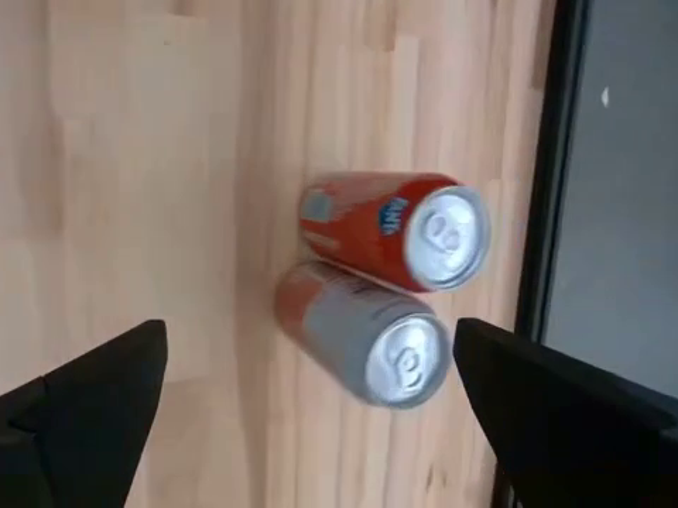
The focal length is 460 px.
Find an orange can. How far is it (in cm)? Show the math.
Pixel: (397, 225)
Endpoints: (393, 283), (396, 173)
Size in the image = sqrt((396 - 393)^2 + (283 - 173)^2) = 110 px
True size ≈ 5.9 cm
Distance from the camera = focal length * true size / size in the image = 460 * 5.9 / 110 = 24.7 cm
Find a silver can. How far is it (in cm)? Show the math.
Pixel: (369, 330)
Endpoints: (342, 383), (379, 285)
Size in the image = sqrt((379 - 342)^2 + (383 - 285)^2) = 105 px
True size ≈ 5.9 cm
Distance from the camera = focal length * true size / size in the image = 460 * 5.9 / 105 = 25.8 cm
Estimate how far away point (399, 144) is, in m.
0.352
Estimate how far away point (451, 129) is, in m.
0.366
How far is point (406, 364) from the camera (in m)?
0.236
